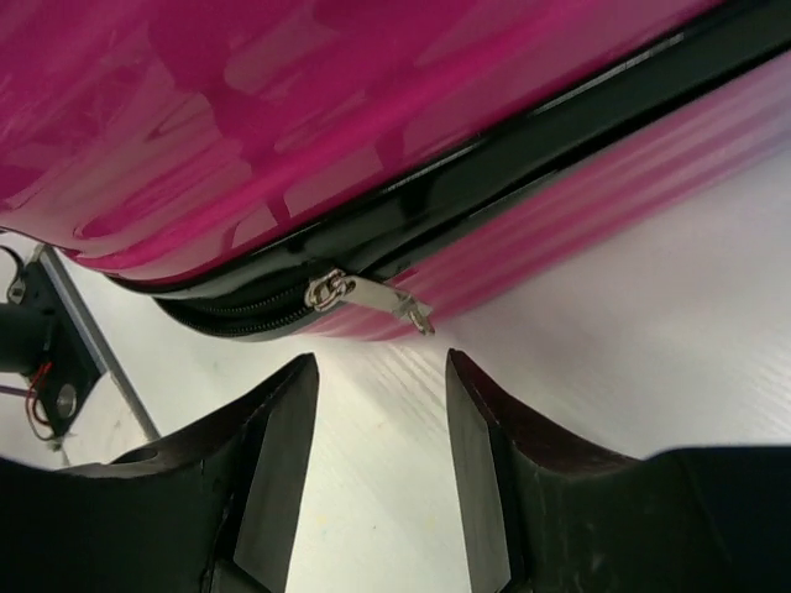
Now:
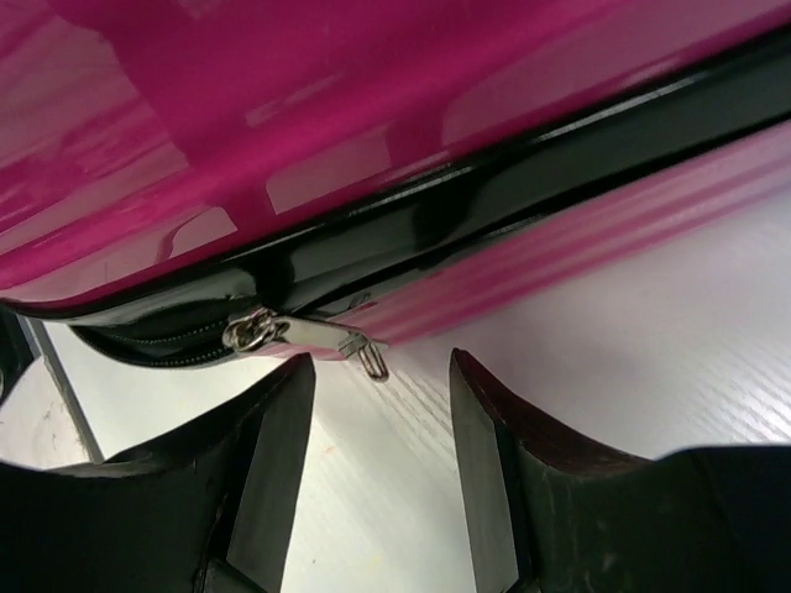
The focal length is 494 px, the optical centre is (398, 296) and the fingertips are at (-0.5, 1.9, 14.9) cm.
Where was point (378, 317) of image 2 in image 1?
[420, 285]
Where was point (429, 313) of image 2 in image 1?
[464, 282]
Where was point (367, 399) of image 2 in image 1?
[410, 374]
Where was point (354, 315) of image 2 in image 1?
[403, 281]
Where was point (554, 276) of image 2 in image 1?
[572, 246]
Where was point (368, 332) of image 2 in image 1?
[416, 297]
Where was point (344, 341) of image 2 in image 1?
[396, 304]
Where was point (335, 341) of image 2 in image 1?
[389, 304]
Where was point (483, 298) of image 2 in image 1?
[512, 268]
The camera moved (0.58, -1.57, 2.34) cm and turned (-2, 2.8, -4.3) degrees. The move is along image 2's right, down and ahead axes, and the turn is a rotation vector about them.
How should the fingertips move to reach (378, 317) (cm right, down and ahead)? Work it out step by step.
Same point in image 1: (420, 285)
Lens distortion: small
With the camera's turn undone = (420, 285) rotated by (2, -2.8, 4.3) degrees = (397, 269)
Disparity in y = 269 - 317 = -48 px
Pixels from centre = 269 - 296 = -27 px
Depth = (focal length · move down - pixels from centre · move ahead) / disparity = (494 · (-1.57) - (-27) · 2.34) / (-48) = (-775.58 - (-63.18)) / (-48) = -712.4 / (-48) = 14.8 cm
Right of the camera = (x - centre x) · depth / focal length = (378 - 398) · 14.8 / 494 = -0.6 cm
Down from the camera = (y - centre y) · depth / focal length = (317 - 296) · 14.8 / 494 = 0.6 cm
From the fingertips = (right, down, depth) - fingertips = (-0.6, 0.6, 14.8) - (-0.5, 1.9, 14.9) = (-0.1, -1.3, -0.1) cm
Between the fingers? maybe
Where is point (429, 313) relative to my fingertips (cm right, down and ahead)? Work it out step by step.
Same point in image 1: (464, 282)
Lens distortion: small
With the camera's turn undone = (464, 282) rotated by (2, -2.8, 4.3) degrees = (441, 269)
Disparity in y = 269 - 313 = -44 px
Pixels from centre = 269 - 296 = -27 px
Depth = (focal length · move down - pixels from centre · move ahead) / disparity = (494 · (-1.57) - (-27) · 2.34) / (-44) = (-775.58 - (-63.18)) / (-44) = -712.4 / (-44) = 16.2 cm
Right of the camera = (x - centre x) · depth / focal length = (429 - 398) · 16.2 / 494 = 1.0 cm
Down from the camera = (y - centre y) · depth / focal length = (313 - 296) · 16.2 / 494 = 0.6 cm
From the fingertips = (right, down, depth) - fingertips = (1.0, 0.6, 16.2) - (-0.5, 1.9, 14.9) = (1.5, -1.3, 1.3) cm
Between the fingers? no
